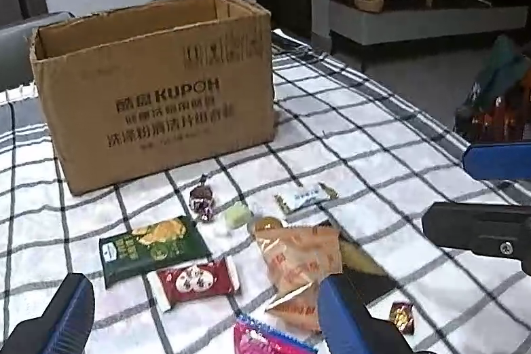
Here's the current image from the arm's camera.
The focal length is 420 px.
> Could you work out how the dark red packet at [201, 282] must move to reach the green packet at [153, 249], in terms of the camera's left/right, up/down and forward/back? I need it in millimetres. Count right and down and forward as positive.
[-39, -17, 41]
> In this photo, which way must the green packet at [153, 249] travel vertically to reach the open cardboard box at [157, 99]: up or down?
up
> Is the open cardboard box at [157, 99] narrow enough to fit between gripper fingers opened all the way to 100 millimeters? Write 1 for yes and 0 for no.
0
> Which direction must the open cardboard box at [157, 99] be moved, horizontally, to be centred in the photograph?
right
